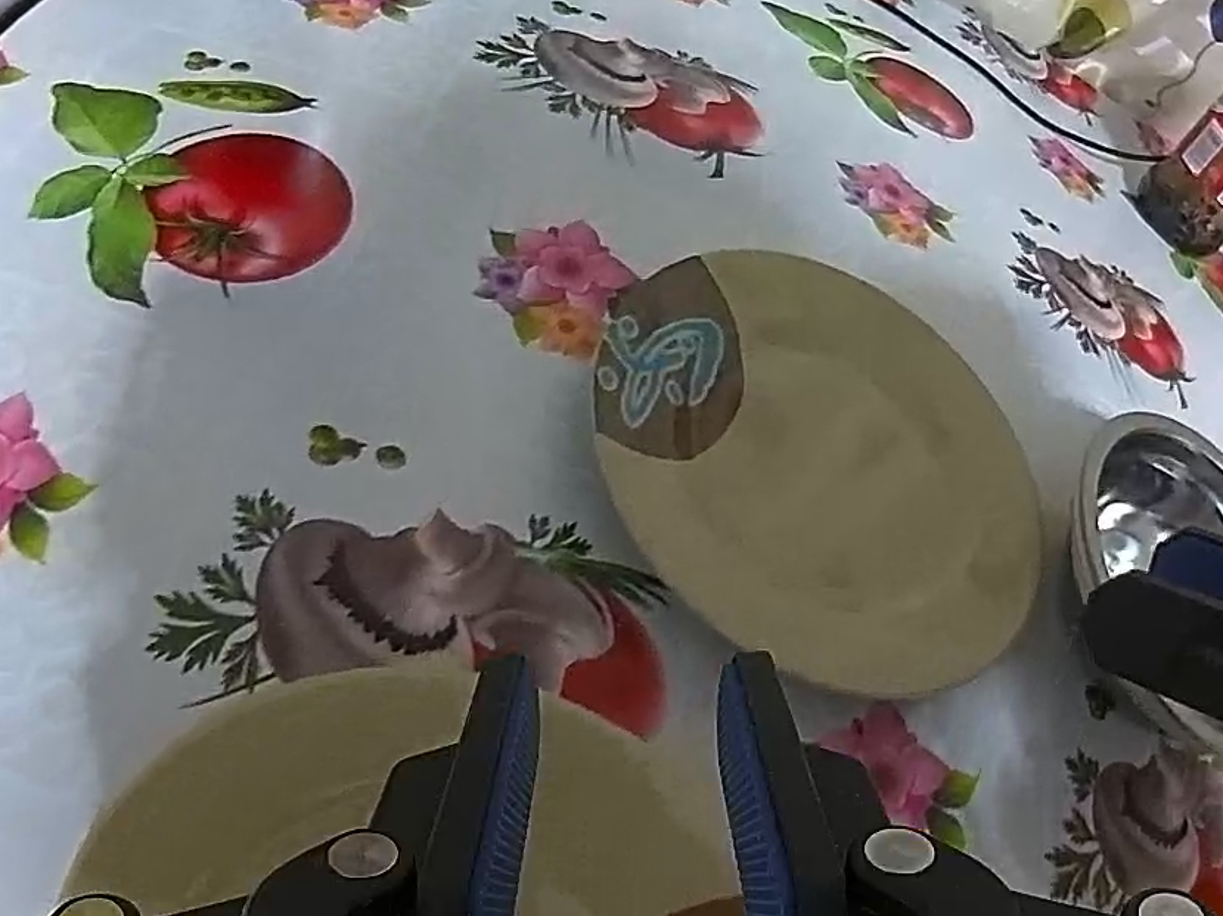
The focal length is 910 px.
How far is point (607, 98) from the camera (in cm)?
34.1
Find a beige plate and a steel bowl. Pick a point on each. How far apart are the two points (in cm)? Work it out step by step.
Beige plate: pixel (801, 455), depth: about 26.3 cm
Steel bowl: pixel (1154, 481), depth: about 28.2 cm
Difference across the image: about 13.6 cm
Depth difference = 28.2 - 26.3 = 1.9 cm
Distance = sqrt(difference across the image^2 + depth difference^2) = sqrt(13.6^2 + 1.9^2) = 13.7 cm
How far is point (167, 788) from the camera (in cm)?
15.5
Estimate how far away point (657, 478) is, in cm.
23.1
